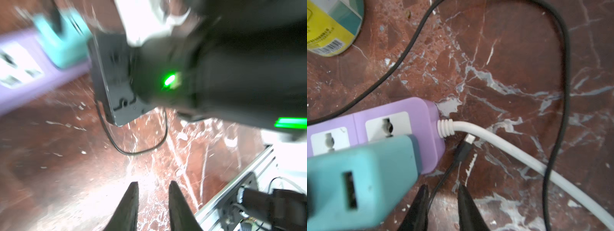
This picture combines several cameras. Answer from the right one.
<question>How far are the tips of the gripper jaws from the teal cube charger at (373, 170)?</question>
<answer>6.5 centimetres</answer>
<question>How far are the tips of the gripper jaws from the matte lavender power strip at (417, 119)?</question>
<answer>5.2 centimetres</answer>
